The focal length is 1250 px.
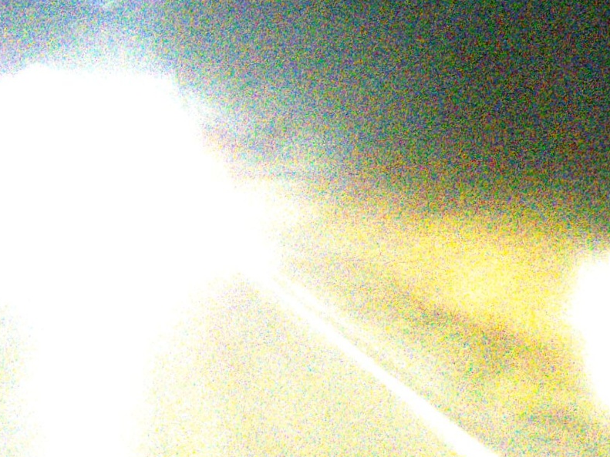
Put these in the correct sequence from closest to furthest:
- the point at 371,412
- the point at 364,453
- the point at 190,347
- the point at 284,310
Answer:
the point at 364,453
the point at 371,412
the point at 190,347
the point at 284,310

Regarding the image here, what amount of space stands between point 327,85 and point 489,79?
2324 cm

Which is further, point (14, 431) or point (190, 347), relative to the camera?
point (190, 347)

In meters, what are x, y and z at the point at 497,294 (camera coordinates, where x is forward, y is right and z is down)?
(14.05, 2.11, 0.69)

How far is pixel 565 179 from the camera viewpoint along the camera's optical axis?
18.2 m

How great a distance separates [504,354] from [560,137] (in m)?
12.5

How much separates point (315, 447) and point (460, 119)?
21.7m

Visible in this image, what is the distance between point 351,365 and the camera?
10632mm

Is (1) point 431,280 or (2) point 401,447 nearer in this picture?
(2) point 401,447

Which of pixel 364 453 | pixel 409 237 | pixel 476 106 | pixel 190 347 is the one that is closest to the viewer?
pixel 364 453

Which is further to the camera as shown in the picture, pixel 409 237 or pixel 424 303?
pixel 409 237

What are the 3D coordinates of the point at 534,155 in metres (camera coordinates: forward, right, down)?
(21.84, 3.91, -1.20)

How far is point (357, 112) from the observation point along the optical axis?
4222 cm

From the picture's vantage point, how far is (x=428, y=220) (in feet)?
69.0

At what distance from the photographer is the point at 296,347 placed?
39.0 ft

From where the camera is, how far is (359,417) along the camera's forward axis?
8.41 m

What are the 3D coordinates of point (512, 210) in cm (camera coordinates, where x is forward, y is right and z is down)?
(1802, 292, -25)

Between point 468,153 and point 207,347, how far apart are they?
15.7 m

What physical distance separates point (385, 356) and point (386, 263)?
8383 mm

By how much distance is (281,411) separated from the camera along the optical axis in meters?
8.40

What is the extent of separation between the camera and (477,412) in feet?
28.4

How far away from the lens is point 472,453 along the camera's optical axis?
740 cm

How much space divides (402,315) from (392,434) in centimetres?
469
